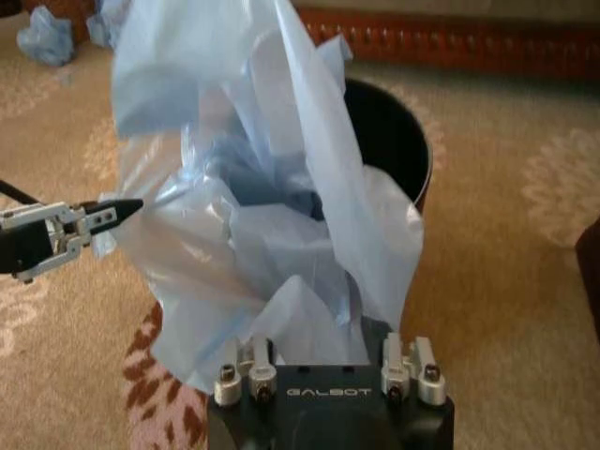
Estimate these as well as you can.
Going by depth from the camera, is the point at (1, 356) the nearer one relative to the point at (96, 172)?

yes

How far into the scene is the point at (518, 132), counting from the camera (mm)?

713 mm

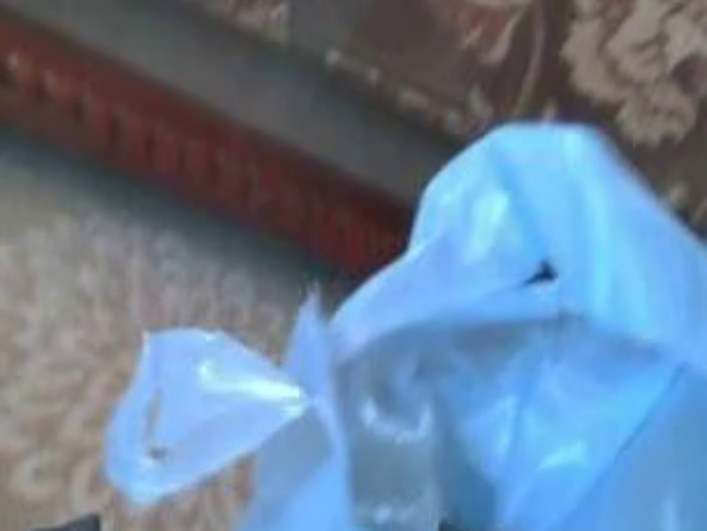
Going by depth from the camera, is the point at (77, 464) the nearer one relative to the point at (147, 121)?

yes

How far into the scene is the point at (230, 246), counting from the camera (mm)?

994 mm

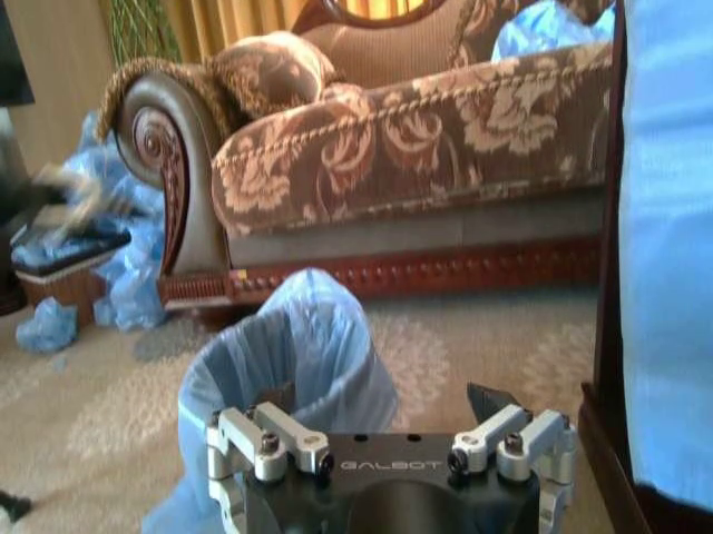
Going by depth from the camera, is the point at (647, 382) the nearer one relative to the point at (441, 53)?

yes

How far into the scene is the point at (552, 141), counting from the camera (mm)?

747 mm

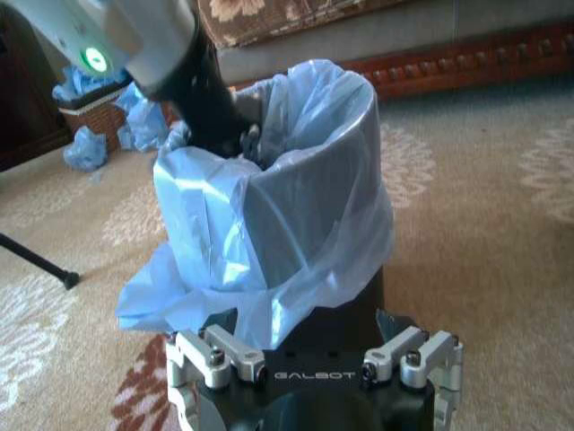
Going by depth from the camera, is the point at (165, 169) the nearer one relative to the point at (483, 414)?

yes

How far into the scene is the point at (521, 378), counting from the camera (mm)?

330 mm

